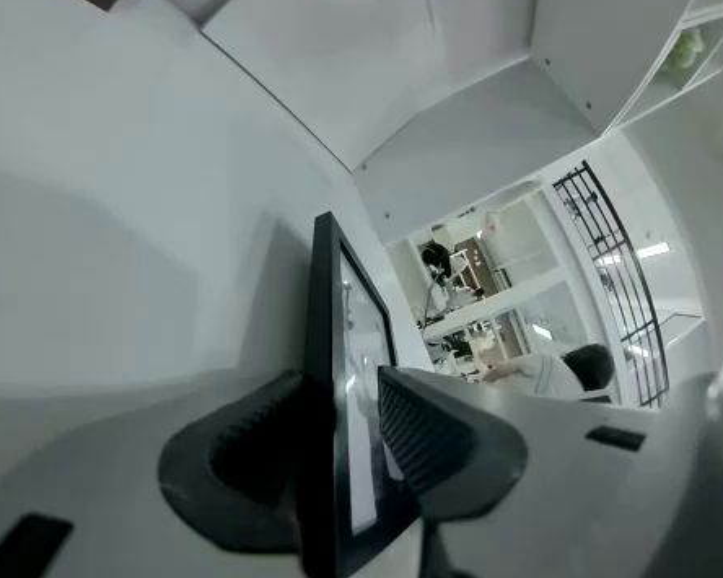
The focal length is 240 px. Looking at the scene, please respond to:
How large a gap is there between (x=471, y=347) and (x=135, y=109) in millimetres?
4255

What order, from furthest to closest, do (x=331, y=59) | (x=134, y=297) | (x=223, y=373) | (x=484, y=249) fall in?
(x=484, y=249)
(x=331, y=59)
(x=223, y=373)
(x=134, y=297)

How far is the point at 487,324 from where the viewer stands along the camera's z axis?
3777mm

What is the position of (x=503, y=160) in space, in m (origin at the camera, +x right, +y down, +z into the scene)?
(0.280, -0.235, 0.401)

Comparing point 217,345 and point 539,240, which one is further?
point 539,240

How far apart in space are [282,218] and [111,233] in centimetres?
12.5

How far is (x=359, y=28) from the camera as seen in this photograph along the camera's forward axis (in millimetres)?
218

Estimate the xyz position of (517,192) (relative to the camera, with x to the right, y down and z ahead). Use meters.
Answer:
(0.988, -0.564, 1.346)

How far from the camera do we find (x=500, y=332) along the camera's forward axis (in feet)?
12.985

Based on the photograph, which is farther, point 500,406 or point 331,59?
point 331,59

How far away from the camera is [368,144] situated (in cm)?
45.5

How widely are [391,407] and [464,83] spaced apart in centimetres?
60.3

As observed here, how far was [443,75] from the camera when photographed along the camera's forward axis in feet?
1.200

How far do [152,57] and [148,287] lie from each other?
160 millimetres

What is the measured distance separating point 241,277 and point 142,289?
0.172ft

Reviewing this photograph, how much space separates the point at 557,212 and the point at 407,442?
4.216 meters

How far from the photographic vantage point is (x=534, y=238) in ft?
11.140

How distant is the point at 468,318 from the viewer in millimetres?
3566

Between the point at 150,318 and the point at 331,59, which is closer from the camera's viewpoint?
the point at 150,318

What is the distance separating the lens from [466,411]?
0.075m

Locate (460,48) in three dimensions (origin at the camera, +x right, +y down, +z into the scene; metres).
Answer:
(0.197, -0.427, 0.308)

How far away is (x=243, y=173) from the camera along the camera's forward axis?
0.147 m

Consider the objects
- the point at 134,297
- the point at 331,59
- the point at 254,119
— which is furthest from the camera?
the point at 331,59
